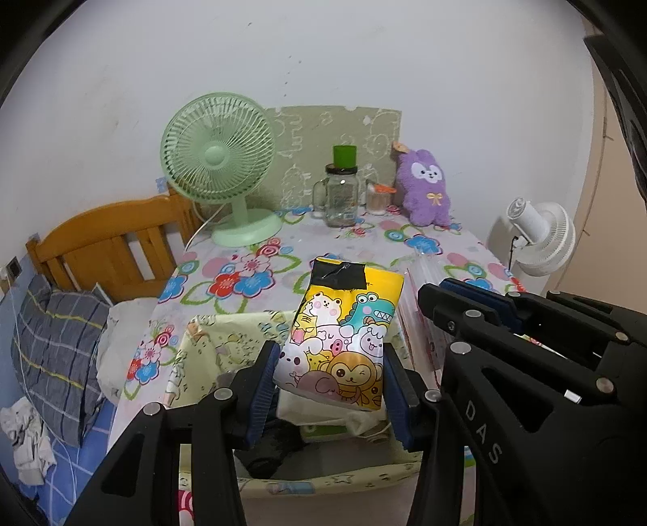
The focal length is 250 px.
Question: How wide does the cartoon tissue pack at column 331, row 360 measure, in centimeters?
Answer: Close to 4.3 centimeters.

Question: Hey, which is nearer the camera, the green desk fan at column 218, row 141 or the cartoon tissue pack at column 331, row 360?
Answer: It looks like the cartoon tissue pack is nearer.

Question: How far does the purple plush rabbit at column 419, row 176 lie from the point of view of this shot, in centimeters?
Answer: That's 55.4 centimeters.

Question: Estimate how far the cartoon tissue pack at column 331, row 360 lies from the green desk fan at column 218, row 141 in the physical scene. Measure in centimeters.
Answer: approx 39.5 centimeters

